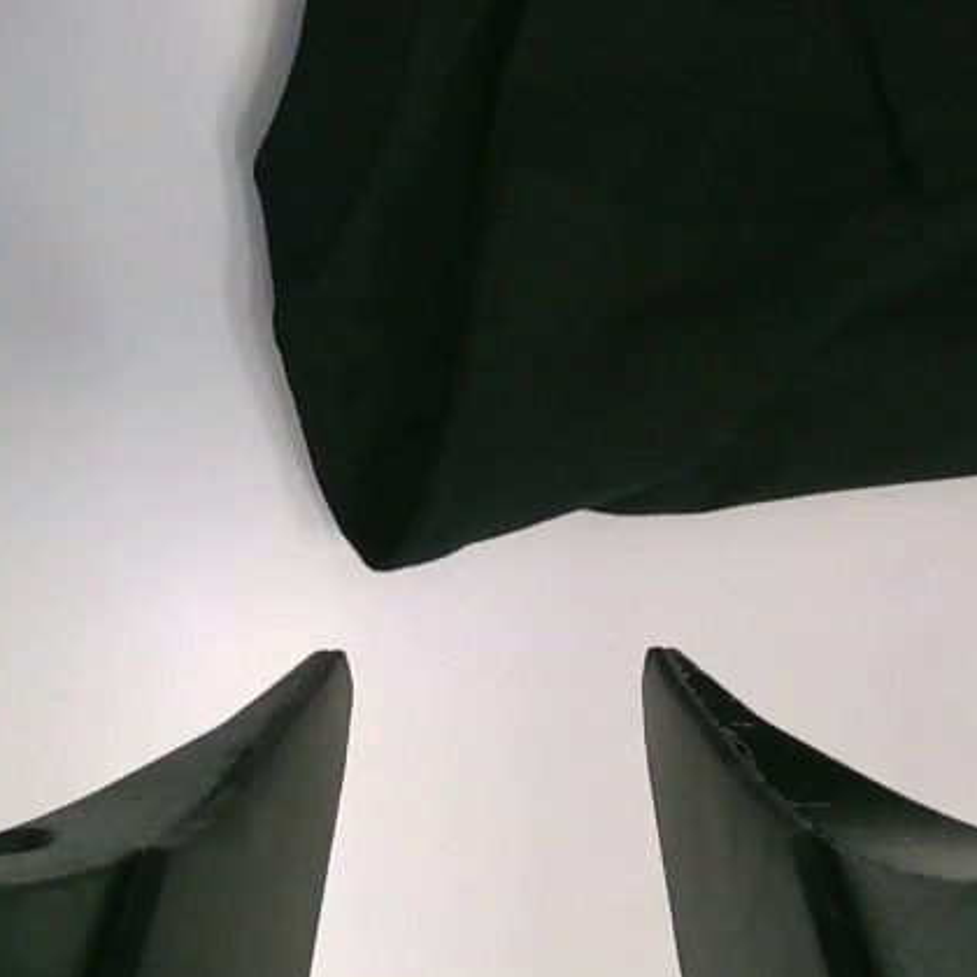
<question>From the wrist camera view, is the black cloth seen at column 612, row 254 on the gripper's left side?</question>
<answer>No.</answer>
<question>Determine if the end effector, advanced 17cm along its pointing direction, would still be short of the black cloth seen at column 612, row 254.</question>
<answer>No.</answer>
